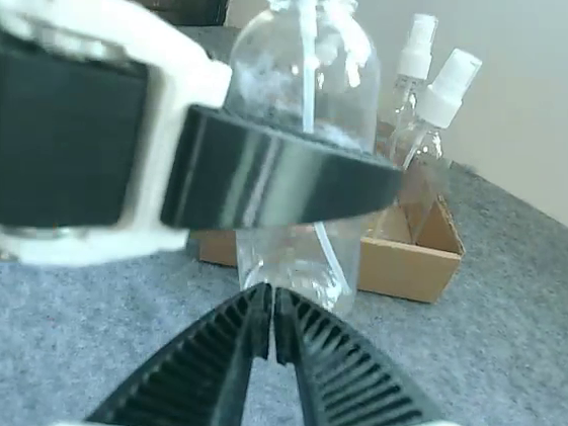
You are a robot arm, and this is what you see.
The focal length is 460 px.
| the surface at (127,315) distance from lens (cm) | 23 |
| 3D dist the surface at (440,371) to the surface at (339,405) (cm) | 18 |
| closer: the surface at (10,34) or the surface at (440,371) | surface at (10,34) |
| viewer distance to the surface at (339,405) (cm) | 8 |
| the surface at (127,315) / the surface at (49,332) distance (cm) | 3 |
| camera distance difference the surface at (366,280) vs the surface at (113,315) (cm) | 4 |
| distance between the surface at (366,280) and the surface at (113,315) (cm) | 14 |
